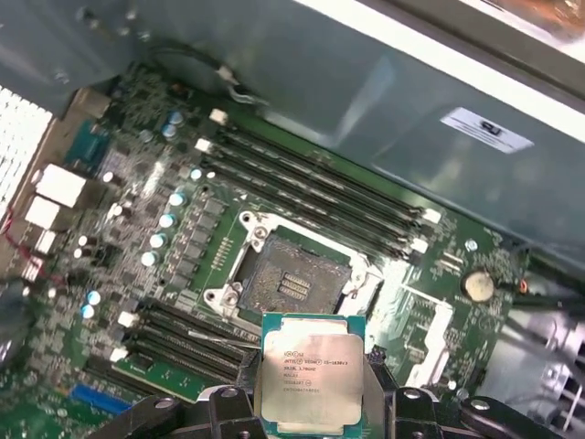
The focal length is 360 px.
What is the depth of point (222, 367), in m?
0.232
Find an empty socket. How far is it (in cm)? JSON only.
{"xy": [287, 280], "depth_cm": 23.8}
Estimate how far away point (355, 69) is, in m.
0.134
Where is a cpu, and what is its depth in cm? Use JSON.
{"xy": [311, 377], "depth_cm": 15.1}
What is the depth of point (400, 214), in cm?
24.2
